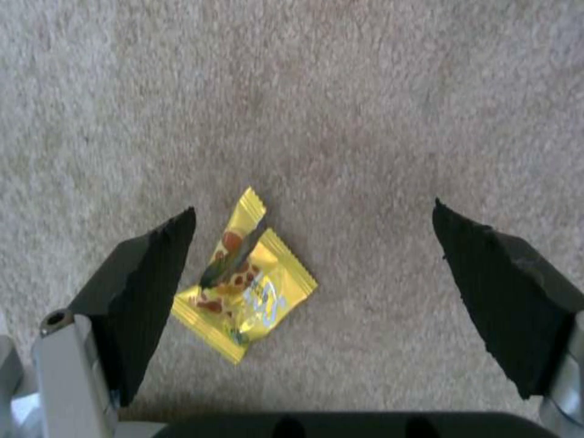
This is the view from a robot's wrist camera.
farther target (the spot at (448, 157), the spot at (290, 353)): spot at (290, 353)
spatial distance the spot at (449, 171) to the yellow wrapper at (247, 286) (inches): 5
the yellow wrapper at (247, 286) distance from lens (inches): 7
